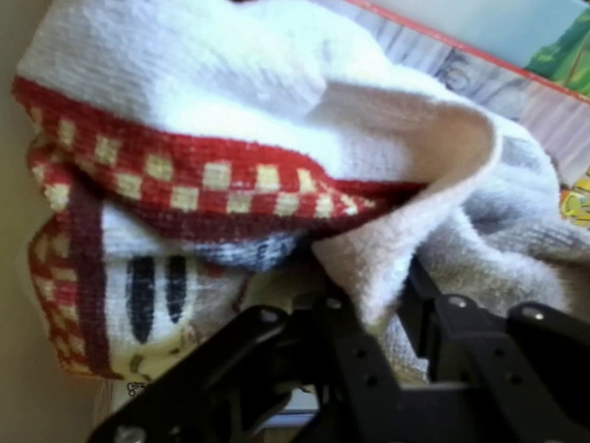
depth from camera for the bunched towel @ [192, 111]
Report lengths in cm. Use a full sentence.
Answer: The bunched towel @ [192, 111] has a depth from the camera of 10.6 cm.
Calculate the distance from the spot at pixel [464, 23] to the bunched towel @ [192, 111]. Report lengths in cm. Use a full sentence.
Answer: The distance separating the spot at pixel [464, 23] and the bunched towel @ [192, 111] is roughly 9.2 cm.
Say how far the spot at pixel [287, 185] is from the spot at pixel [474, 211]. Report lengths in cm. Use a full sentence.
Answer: In the real scene, the spot at pixel [287, 185] and the spot at pixel [474, 211] are separated by 7.1 cm, point to point.
